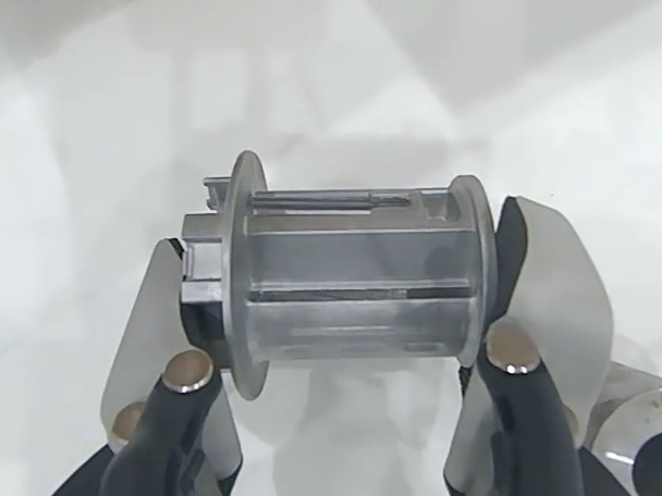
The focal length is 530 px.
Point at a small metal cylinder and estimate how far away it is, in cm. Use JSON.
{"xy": [309, 275], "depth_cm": 10.3}
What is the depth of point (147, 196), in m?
0.176
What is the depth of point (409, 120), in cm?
17.4
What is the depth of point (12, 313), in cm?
17.5
